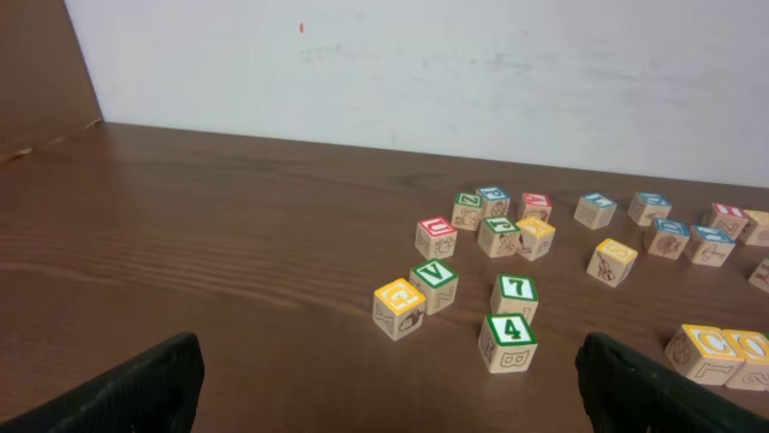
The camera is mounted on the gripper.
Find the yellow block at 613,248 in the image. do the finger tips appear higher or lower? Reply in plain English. The finger tips are lower in the image.
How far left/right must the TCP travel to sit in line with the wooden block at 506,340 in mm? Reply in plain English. The arm's lateral step to align the jaws with the wooden block at 506,340 is 83 mm right.
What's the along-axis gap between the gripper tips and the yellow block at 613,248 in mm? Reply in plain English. Moving straight along its axis, the tool tip reaches the level of the yellow block at 613,248 after 254 mm.
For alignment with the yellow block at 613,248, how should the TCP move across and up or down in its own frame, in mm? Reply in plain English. The in-plane displacement from the gripper axis to the yellow block at 613,248 amounts to 219 mm right and 121 mm down.
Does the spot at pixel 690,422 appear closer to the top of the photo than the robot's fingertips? No.
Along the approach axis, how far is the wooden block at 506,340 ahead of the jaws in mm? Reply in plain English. The approach-axis offset between the TCP and the wooden block at 506,340 is 135 mm.
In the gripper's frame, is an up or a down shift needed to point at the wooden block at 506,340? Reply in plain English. To aim directly at the wooden block at 506,340, the end effector must shift, in its own frame, down.
